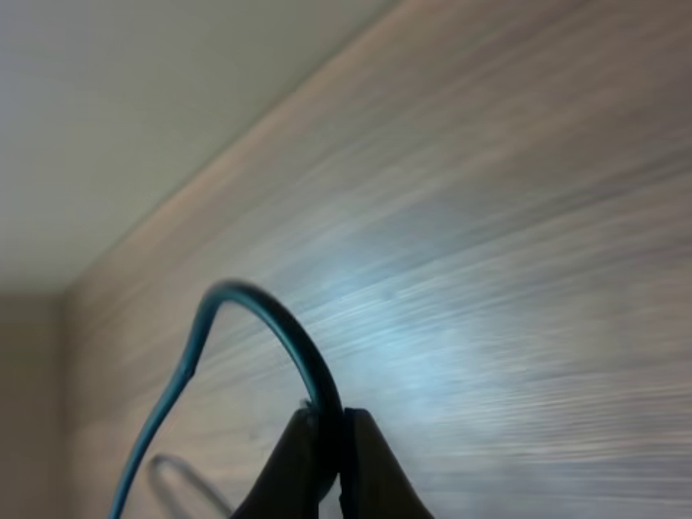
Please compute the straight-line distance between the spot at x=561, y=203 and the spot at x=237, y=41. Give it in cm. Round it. about 31 centimetres
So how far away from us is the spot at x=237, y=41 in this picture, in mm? about 419 millimetres
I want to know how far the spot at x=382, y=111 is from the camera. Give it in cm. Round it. about 42 centimetres
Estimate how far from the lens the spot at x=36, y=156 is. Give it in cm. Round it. about 52 centimetres
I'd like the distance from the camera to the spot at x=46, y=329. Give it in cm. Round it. about 94 centimetres
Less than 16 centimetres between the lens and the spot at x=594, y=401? no
